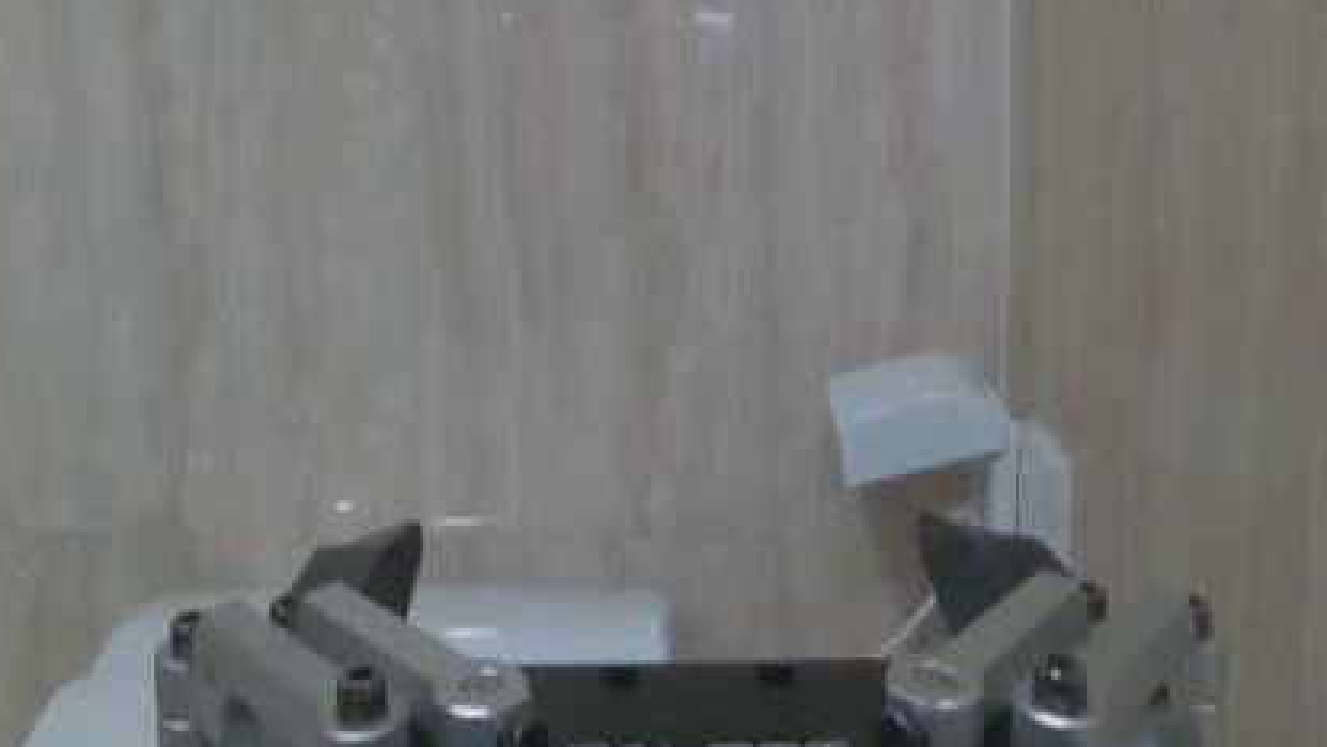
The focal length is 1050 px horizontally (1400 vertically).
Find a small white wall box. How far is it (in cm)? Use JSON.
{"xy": [905, 411], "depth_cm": 68.2}
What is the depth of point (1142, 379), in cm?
56.0
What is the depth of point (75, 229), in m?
0.865
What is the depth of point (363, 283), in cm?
84.6
